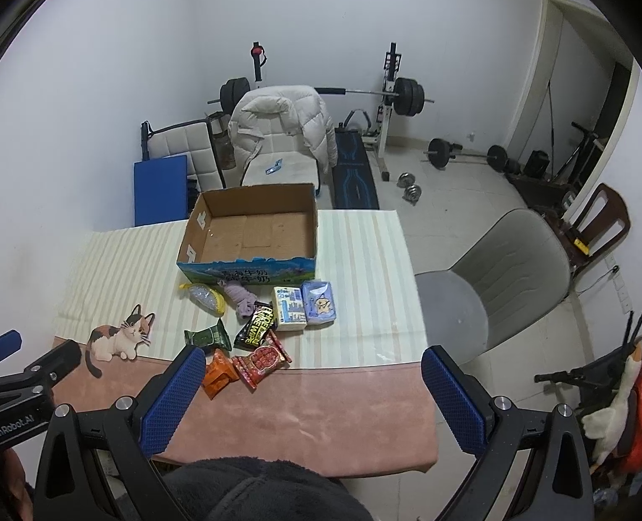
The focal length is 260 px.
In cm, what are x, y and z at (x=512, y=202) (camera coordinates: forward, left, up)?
(172.4, -162.7, 51.6)

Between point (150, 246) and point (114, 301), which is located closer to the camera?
point (114, 301)

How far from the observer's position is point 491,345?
2.415ft

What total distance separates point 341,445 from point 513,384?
1.196 meters

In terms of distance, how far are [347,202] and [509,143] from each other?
1.867 m

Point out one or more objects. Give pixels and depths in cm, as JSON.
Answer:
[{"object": "white jacket", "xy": [286, 120], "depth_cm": 124.2}, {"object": "grey chair", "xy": [496, 282], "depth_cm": 75.8}]

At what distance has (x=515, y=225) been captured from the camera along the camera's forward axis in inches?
26.10

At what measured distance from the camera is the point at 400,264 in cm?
63.6

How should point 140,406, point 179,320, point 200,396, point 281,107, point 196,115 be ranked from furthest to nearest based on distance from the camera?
point 196,115
point 281,107
point 179,320
point 200,396
point 140,406

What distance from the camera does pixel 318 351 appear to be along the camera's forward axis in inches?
20.34

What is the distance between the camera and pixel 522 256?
64.0 cm

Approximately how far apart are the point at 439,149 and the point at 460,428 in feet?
7.149

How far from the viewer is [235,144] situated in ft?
4.359

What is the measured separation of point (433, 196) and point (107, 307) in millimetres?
1949

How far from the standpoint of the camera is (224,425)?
1.367ft

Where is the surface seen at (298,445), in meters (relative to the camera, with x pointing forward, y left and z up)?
(0.403, 0.043, -0.355)

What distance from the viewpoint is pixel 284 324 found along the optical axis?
0.507 metres

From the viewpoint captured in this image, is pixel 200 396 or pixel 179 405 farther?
pixel 200 396
